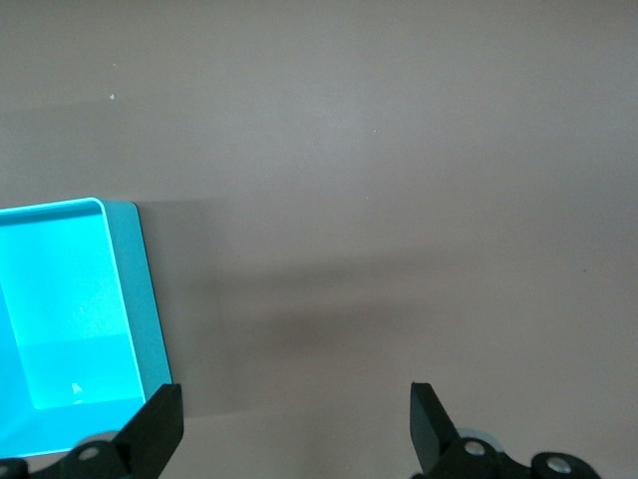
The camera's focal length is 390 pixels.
| measured depth of the surface at column 279, row 58 | 524 mm |
| range to the surface at column 471, row 70 | 527 mm |
| camera range to the surface at column 71, row 53 | 522 mm |
| estimated 3D distance, the surface at column 71, row 53 to the surface at column 613, row 345 | 899 mm |
